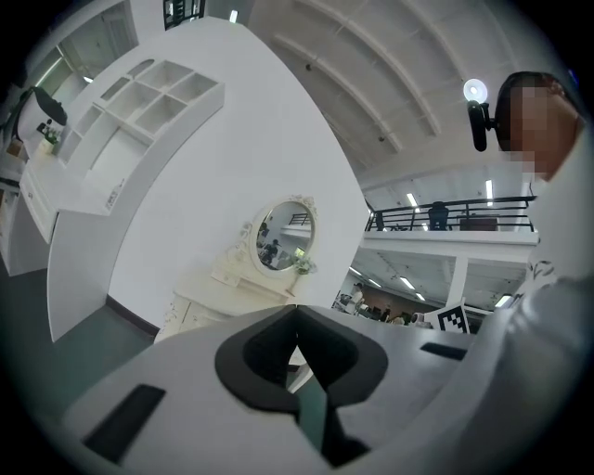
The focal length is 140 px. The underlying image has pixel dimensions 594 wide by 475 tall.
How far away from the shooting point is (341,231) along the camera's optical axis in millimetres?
1390

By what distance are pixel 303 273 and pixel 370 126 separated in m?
5.057

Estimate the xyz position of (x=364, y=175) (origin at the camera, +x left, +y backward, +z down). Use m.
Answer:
(-2.639, -4.813, -2.400)

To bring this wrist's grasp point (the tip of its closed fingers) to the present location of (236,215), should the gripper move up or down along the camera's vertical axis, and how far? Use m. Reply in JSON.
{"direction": "up", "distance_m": 0.217}

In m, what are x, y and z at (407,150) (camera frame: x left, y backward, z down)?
(-3.689, -3.424, -2.877)

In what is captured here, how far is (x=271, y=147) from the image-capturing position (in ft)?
3.436

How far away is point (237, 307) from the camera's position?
2.673ft

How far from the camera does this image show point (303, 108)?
1.151m

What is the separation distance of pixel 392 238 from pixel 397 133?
11.800 ft

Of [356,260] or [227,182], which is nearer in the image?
[227,182]

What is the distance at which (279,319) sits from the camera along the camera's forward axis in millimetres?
86

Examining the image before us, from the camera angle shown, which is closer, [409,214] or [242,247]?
[242,247]

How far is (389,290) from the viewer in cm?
538.7

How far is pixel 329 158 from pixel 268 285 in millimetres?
1335

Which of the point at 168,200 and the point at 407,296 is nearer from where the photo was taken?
the point at 168,200

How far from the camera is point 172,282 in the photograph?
0.780m

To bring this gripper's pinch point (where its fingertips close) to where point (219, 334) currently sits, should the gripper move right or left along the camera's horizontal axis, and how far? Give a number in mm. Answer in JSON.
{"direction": "left", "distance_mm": 51}

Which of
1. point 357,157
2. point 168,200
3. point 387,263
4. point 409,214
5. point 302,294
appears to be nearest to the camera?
point 168,200

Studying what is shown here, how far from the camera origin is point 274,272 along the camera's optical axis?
3.429 ft

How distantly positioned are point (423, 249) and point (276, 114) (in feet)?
10.924

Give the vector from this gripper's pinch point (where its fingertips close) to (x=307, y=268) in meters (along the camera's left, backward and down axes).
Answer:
(-0.080, -0.891, 0.169)

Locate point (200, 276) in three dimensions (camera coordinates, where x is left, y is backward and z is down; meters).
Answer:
(0.576, -0.744, 0.237)

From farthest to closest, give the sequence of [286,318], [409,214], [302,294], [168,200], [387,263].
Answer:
[387,263] > [409,214] > [302,294] > [168,200] > [286,318]

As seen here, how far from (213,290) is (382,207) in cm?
668.4

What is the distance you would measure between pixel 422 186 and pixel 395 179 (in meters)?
1.810

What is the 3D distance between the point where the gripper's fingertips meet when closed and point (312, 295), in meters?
1.229

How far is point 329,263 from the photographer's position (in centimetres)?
131.0
